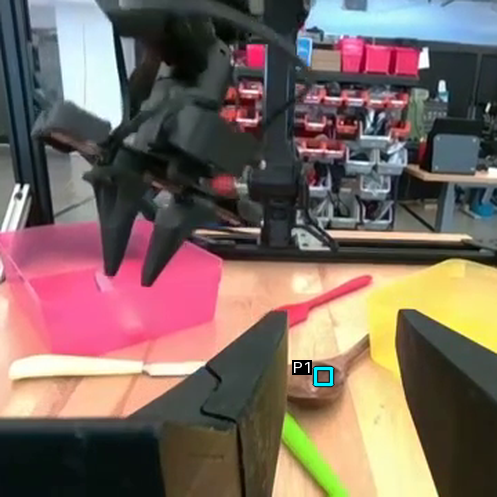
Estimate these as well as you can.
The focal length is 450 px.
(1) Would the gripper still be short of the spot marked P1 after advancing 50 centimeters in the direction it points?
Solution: no
